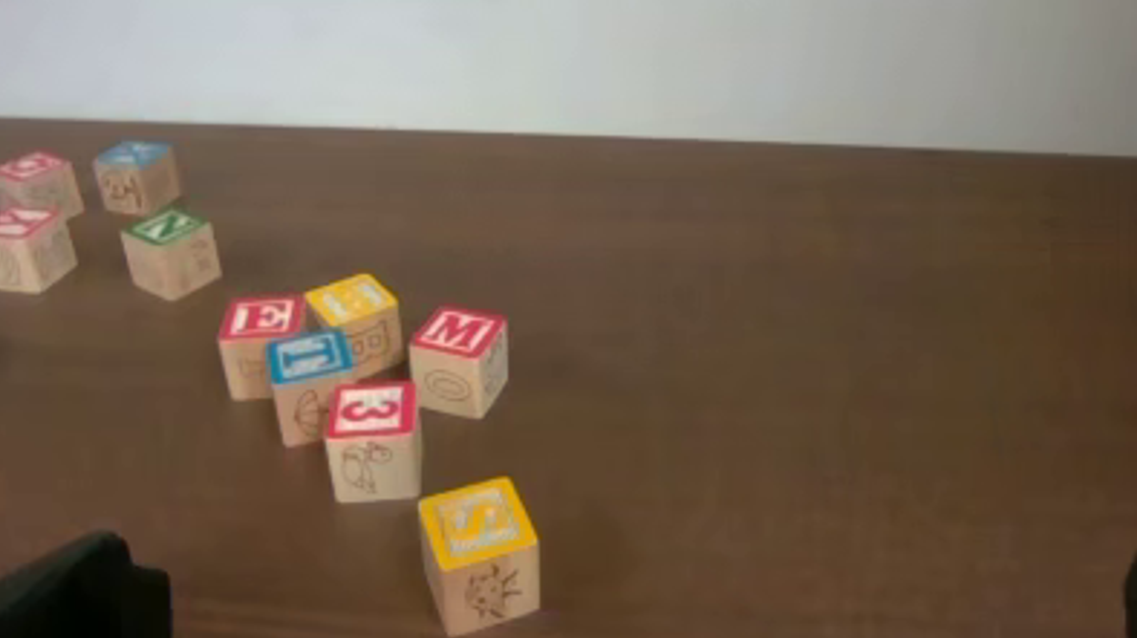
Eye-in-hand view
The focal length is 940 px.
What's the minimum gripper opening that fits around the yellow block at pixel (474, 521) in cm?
Roughly 2.9 centimeters

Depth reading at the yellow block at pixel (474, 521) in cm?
Roughly 28.8 centimeters

